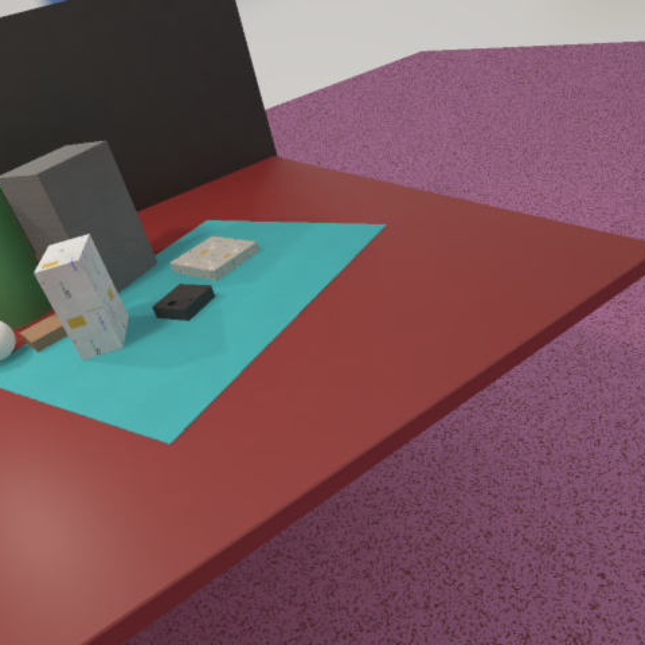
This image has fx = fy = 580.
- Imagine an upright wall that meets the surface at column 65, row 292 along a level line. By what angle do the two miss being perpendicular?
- 90°.
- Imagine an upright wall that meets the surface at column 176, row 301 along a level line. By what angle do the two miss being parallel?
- 86°.
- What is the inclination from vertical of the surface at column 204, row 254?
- 90°.
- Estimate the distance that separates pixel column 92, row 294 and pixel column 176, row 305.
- 12.7 cm.
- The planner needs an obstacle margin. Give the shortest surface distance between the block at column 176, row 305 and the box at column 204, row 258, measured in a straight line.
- 4.7 cm.
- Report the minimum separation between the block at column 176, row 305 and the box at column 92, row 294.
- 4.9 cm.
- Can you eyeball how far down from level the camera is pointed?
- 31°.
